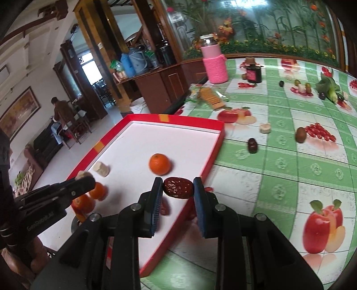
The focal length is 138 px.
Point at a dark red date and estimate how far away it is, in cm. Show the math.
Position in the image: (177, 187)
Opposite edges: (177, 198), (179, 177)
Size in the image = √((179 - 177)² + (198 - 177)²) = 21 px
Real size ≈ 1.8 cm
Depth = focal length × real size / size in the image = 138 × 1.8 / 21 = 11.8 cm
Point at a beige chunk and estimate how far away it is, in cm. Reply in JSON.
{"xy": [265, 128], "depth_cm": 20.4}
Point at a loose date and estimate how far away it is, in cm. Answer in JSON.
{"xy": [252, 145], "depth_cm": 18.9}
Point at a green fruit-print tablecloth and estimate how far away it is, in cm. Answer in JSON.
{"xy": [279, 169], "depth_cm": 15.5}
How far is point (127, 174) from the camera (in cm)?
23.1
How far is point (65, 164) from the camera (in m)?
2.112
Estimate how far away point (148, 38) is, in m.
1.149
